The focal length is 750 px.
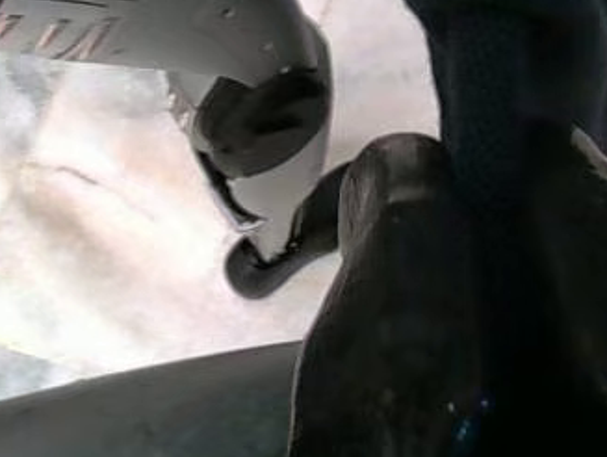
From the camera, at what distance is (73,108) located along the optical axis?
0.849 metres

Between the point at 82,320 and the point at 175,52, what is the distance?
0.526 meters

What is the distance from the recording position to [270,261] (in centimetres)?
68.6

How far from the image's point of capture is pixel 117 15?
0.276 metres

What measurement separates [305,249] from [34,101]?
383 mm

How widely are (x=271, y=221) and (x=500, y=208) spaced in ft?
1.611

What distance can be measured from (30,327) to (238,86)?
51.2cm

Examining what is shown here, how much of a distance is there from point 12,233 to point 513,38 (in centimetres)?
83.0

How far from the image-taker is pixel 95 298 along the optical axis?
2.591ft

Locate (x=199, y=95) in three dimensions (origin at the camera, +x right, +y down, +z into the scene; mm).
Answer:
(-54, -70, 404)

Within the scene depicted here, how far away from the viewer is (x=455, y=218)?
0.069 m

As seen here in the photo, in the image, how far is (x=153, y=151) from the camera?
809 millimetres

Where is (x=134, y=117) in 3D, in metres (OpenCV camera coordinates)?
(-0.178, -0.118, 0.826)

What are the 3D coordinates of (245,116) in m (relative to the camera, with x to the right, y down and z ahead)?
(-0.030, -0.060, 0.406)

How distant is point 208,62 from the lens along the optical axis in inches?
13.26

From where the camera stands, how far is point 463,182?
7.4 centimetres

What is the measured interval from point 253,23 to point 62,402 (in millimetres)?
221

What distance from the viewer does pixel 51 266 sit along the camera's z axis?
81.3cm
